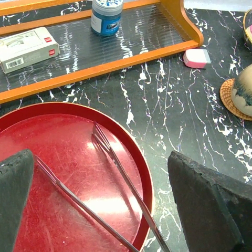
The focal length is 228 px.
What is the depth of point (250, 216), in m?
0.07
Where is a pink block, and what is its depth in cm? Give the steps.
Pixel: (197, 58)
Edges: (183, 58), (209, 58)
Apparent size = 209 - 183 = 26 px
True size ≈ 5.8 cm
Depth = focal length · true size / apparent size = 228 · 5.8 / 26 = 50.9 cm
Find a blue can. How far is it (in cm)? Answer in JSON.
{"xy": [105, 16], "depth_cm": 46.5}
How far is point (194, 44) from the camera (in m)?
0.51
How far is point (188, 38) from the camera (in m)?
0.54
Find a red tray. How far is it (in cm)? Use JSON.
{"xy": [57, 131], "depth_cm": 40.1}
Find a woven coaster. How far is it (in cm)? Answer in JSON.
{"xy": [229, 99], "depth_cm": 47.3}
